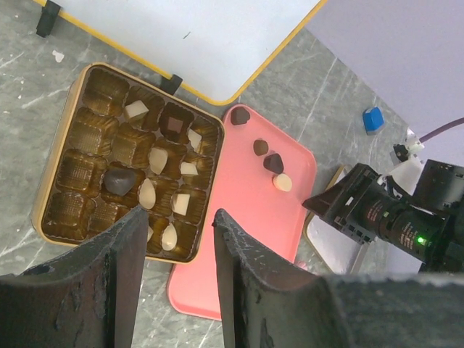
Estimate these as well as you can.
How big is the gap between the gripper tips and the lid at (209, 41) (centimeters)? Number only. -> 26.9
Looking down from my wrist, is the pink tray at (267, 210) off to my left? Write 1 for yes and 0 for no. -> 0
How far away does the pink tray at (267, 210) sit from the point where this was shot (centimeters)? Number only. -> 50.7
